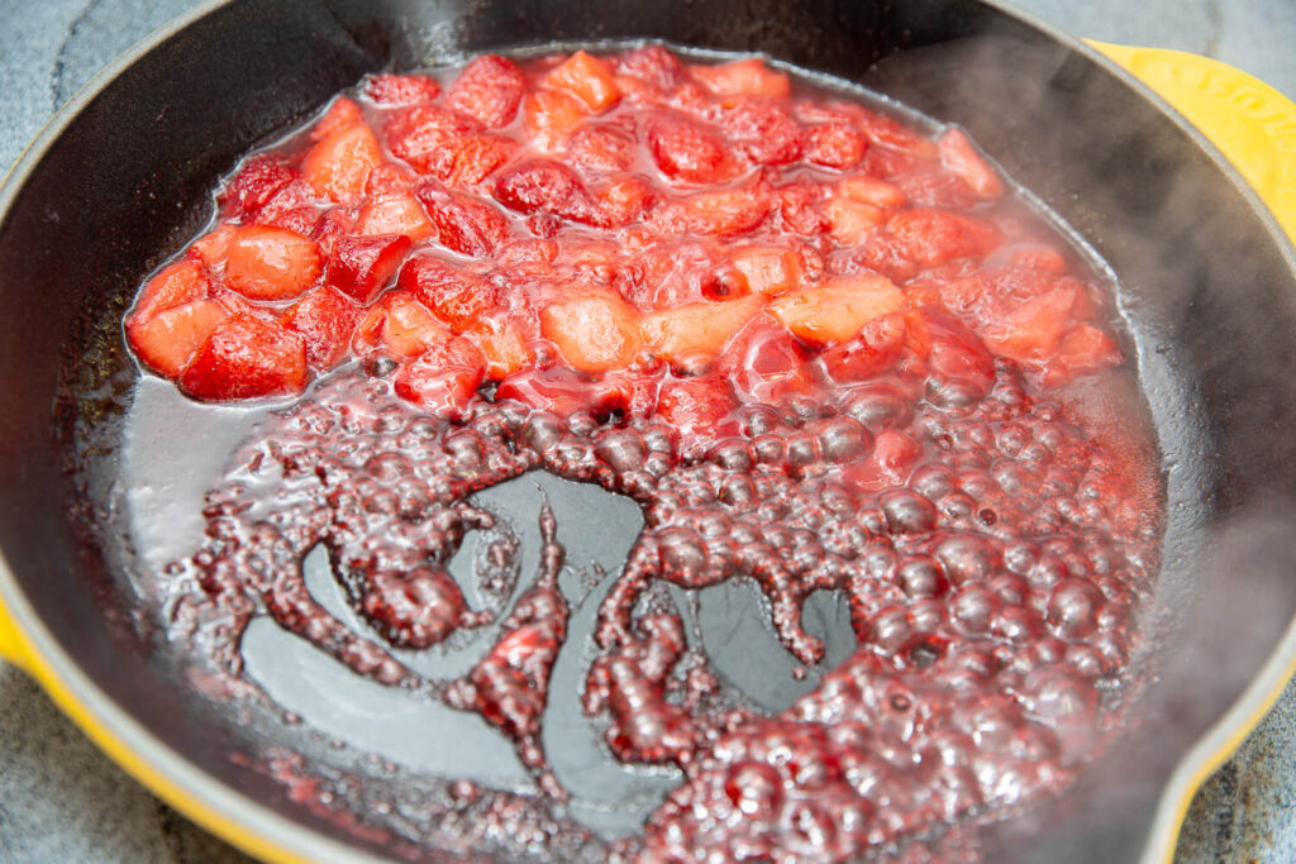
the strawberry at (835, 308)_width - 1.3 centimetres
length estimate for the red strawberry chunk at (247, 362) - 2.5 centimetres
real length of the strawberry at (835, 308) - 2.7 centimetres
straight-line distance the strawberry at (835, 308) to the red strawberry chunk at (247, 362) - 12.2 centimetres
